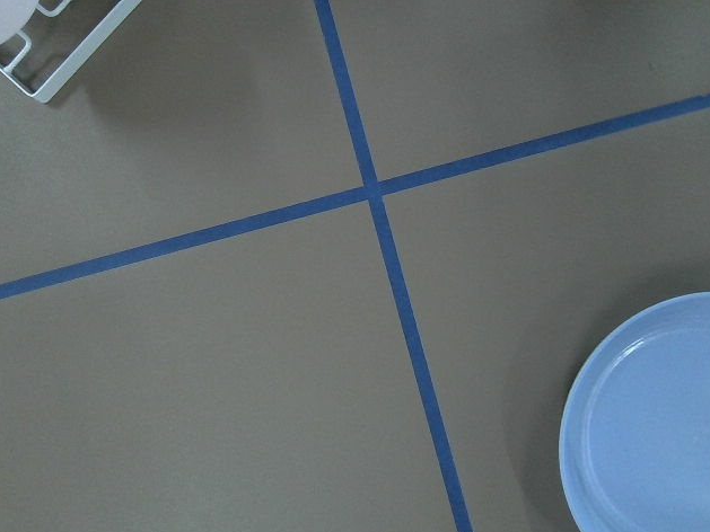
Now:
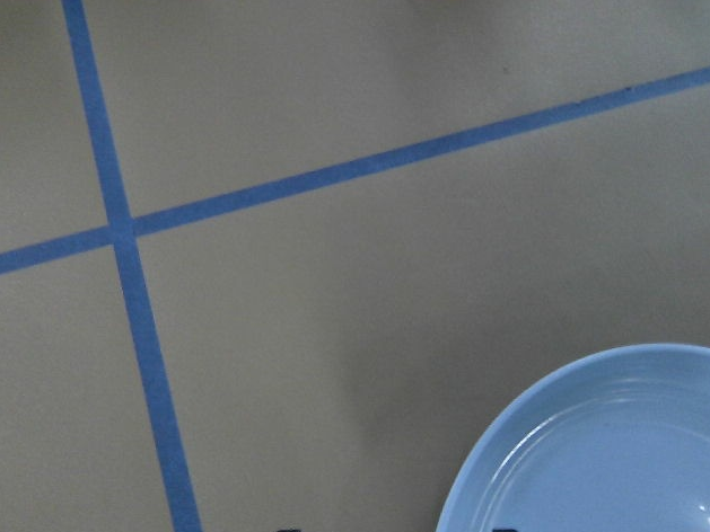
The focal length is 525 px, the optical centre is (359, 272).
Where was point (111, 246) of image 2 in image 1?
[366, 201]
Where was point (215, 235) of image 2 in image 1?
[432, 195]
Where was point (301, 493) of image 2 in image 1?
[486, 358]
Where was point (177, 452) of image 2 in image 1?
[413, 331]
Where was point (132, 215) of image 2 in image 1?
[379, 180]
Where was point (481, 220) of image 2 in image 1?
[616, 190]
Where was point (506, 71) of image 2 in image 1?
[651, 67]
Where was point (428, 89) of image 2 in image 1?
[588, 83]
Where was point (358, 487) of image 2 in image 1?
[519, 357]
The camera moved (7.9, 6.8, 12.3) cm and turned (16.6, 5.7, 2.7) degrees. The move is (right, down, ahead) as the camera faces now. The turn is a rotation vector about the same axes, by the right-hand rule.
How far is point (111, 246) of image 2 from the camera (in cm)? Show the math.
In image 1: (366, 201)
Lens distortion: small
Corrected for the turn = (366, 201) rotated by (-16.6, -5.7, -2.7) degrees = (313, 355)
Shift in x = 313 − 111 = 202 px
Pixels from centre = 313 − 359 = -46 px
Depth = (focal length × move right − pixels from centre × move ahead) ÷ shift = (525 × 7.9 − (-46) × 12.3) ÷ 202 = (4147.5 − (-565.8)) ÷ 202 = 4713.3 ÷ 202 = 23.3 cm
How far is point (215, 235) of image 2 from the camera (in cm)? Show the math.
In image 1: (432, 195)
Lens distortion: small
Corrected for the turn = (432, 195) rotated by (-16.6, -5.7, -2.7) degrees = (379, 346)
Shift in x = 379 − 215 = 164 px
Pixels from centre = 379 − 359 = 20 px
Depth = (focal length × move right − pixels from centre × move ahead) ÷ shift = (525 × 7.9 − 20 × 12.3) ÷ 164 = (4147.5 − 246) ÷ 164 = 3901.5 ÷ 164 = 23.8 cm
